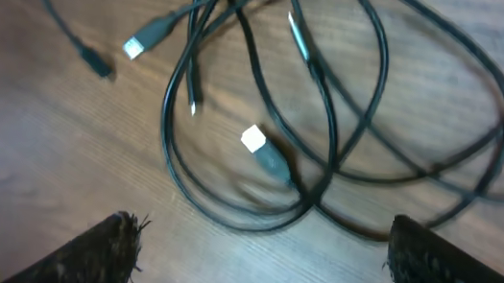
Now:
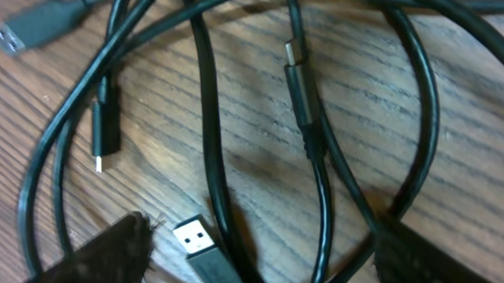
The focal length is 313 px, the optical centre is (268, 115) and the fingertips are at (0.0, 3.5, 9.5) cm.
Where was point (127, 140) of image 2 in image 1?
[206, 94]
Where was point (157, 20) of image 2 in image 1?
[216, 19]
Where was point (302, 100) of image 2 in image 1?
[304, 47]
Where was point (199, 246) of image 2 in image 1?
[260, 147]
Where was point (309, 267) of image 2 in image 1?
[327, 143]
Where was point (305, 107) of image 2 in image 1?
[306, 51]
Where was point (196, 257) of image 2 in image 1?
[257, 153]
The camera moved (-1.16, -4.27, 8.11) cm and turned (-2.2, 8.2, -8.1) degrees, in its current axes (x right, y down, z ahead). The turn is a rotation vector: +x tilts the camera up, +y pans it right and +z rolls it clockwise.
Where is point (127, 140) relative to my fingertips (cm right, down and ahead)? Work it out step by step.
Match in image 1: (206, 94)
Lens distortion: small
Corrected for the turn = (206, 94) rotated by (2.2, -8.2, 8.1) degrees = (162, 69)
Disparity in y = 69 - 140 = -71 px
Pixels from centre = 69 - 115 = -46 px
Depth = (focal length · move down - pixels from centre · move ahead) / disparity = (313 · (-4.27) - (-46) · 8.11) / (-71) = (-1336.51 - (-373.06)) / (-71) = -963.45 / (-71) = 13.6 cm
Right of the camera = (x - centre x) · depth / focal length = (127 - 268) · 13.6 / 313 = -6.1 cm
Down from the camera = (y - centre y) · depth / focal length = (140 - 115) · 13.6 / 313 = 1.1 cm
From the fingertips = (right, down, depth) - fingertips = (-6.1, 1.1, 13.6) - (0.0, 3.5, 9.5) = (-6.1, -2.4, 4.1) cm
Would the fingertips close on that exact spot? no
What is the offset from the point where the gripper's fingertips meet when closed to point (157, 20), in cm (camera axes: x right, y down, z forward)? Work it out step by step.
Match in image 1: (216, 19)
Lens distortion: small
Corrected for the turn = (216, 19) rotated by (2.2, -8.2, 8.1) degrees = (183, -8)
Disparity in y = -8 - 20 = -28 px
Pixels from centre = -8 - 115 = -123 px
Depth = (focal length · move down - pixels from centre · move ahead) / disparity = (313 · (-4.27) - (-123) · 8.11) / (-28) = (-1336.51 - (-997.53)) / (-28) = -338.98 / (-28) = 12.1 cm
Right of the camera = (x - centre x) · depth / focal length = (157 - 268) · 12.1 / 313 = -4.3 cm
Down from the camera = (y - centre y) · depth / focal length = (20 - 115) · 12.1 / 313 = -3.7 cm
From the fingertips = (right, down, depth) - fingertips = (-4.3, -3.7, 12.1) - (0.0, 3.5, 9.5) = (-4.3, -7.2, 2.6) cm
Would the fingertips close on that exact spot? no
